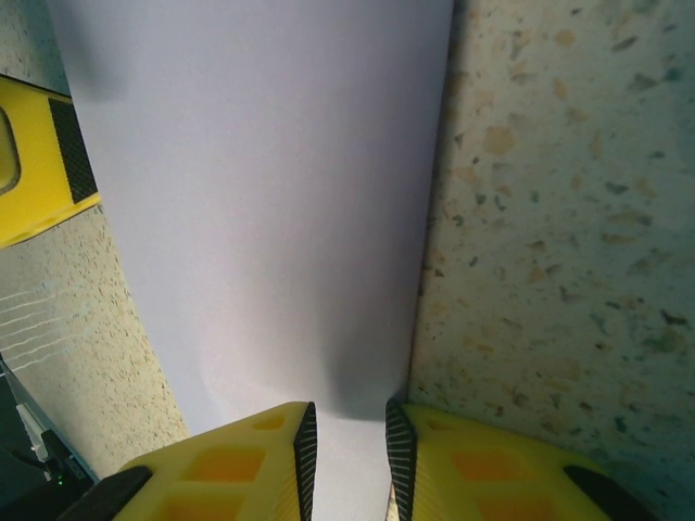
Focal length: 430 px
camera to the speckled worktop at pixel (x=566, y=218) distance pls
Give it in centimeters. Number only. 5.8
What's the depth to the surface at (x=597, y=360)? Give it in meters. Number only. 0.061
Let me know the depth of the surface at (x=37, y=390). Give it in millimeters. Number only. 458
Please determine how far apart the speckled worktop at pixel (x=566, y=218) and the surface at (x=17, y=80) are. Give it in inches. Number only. 5.6
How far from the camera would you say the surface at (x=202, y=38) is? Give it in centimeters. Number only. 9.3
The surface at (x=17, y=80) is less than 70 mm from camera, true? no
